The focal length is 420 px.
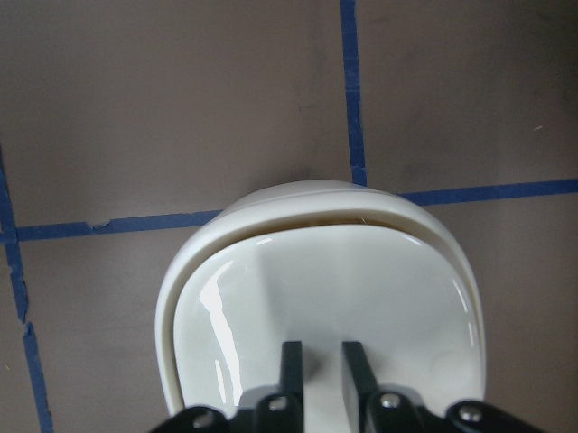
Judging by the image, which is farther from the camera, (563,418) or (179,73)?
(563,418)

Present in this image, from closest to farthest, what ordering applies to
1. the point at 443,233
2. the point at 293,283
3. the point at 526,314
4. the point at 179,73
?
the point at 293,283
the point at 443,233
the point at 179,73
the point at 526,314

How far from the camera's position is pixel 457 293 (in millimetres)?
158

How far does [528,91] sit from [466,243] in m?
0.11

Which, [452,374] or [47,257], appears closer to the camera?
[452,374]

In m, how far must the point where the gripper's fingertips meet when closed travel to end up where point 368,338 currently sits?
0.02

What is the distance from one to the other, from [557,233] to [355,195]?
8.24 inches

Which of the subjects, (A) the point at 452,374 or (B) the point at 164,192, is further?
(B) the point at 164,192

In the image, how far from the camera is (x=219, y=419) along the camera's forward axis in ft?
0.34

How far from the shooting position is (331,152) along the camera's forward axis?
0.28m

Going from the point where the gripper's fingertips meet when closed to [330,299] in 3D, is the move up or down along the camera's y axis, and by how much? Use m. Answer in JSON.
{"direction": "up", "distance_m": 0.027}

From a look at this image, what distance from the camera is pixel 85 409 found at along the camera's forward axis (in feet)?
1.01

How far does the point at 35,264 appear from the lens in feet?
0.94

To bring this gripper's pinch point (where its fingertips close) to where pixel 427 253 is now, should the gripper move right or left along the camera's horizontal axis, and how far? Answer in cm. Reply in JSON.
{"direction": "right", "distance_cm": 3.8}

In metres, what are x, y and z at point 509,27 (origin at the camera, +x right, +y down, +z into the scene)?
(0.139, -0.120, 0.268)

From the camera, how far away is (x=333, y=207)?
0.16m

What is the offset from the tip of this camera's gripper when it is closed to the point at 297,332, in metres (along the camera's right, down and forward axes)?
(-0.010, -0.014, 0.001)

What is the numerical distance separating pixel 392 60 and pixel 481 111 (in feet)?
0.23

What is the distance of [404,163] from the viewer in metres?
0.28

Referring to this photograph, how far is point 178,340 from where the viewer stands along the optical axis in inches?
6.46

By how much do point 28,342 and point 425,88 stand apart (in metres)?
0.33

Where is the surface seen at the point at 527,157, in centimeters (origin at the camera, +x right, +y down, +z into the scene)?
(15.9, -3.8, 28.3)

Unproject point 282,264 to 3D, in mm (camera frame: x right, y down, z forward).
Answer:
(-5, 19, 156)

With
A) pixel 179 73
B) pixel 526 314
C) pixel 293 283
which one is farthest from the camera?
pixel 526 314

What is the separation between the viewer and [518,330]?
1.003ft

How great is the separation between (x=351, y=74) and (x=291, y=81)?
0.04 m

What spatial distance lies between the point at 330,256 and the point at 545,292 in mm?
227
